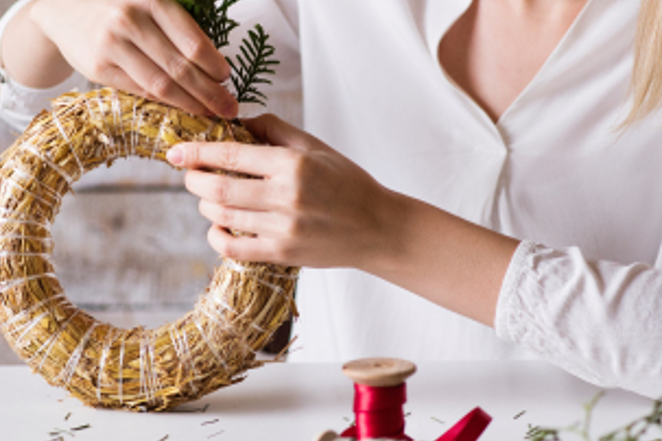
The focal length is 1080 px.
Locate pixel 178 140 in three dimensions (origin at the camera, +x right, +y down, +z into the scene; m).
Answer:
(-0.16, -0.08, 1.10)

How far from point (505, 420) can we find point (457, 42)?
59 cm

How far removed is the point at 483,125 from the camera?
1440 millimetres

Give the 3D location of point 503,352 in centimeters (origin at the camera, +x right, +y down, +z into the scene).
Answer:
(23, 18, 151)

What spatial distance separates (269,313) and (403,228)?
16cm

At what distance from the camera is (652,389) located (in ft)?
3.78

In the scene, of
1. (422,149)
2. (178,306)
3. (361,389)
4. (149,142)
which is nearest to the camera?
(361,389)

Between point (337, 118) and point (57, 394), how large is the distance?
61 cm

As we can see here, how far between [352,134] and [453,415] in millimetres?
543

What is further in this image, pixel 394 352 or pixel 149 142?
pixel 394 352

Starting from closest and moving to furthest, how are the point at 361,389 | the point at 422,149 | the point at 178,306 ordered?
1. the point at 361,389
2. the point at 422,149
3. the point at 178,306

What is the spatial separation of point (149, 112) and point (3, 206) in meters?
0.18

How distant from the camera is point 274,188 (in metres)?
1.06

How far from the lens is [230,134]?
3.63 ft

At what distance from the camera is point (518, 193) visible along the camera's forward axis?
1.45 m

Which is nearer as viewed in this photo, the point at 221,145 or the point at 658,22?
the point at 221,145

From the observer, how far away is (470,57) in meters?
1.50

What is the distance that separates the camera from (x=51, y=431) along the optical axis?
3.45ft

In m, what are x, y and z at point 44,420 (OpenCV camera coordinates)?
(-0.29, 0.20, 1.08)

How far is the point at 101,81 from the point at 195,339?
0.29m

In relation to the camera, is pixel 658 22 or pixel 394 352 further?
pixel 394 352

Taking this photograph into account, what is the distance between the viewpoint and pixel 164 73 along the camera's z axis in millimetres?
1086

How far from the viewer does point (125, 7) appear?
1.09m
